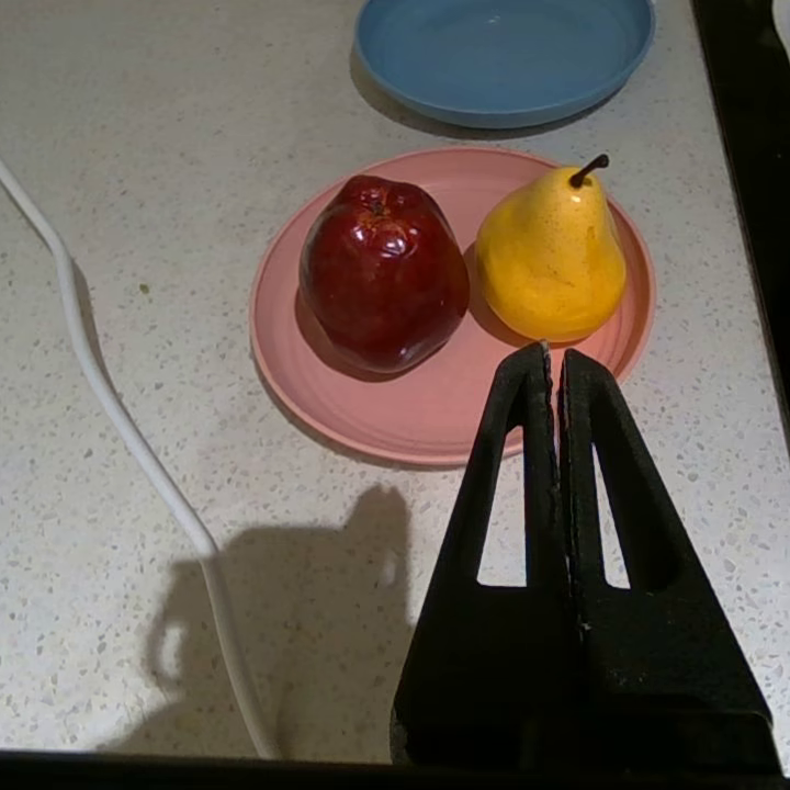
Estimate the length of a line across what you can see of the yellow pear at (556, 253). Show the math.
True size ≈ 6.4 cm
Edges: (478, 267), (620, 243)
Size in pixels = sqrt((620 - 478)^2 + (267 - 243)^2) = 144 px
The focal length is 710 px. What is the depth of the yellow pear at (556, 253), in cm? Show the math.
Distance = focal length * true size / size in pixels = 710 * 6.4 / 144 = 31.6 cm
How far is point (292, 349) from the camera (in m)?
0.341
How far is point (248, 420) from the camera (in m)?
0.335
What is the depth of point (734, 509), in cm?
30.4
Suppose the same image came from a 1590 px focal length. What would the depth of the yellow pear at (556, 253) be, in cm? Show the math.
Distance = focal length * true size / size in pixels = 1590 * 6.4 / 144 = 70.7 cm
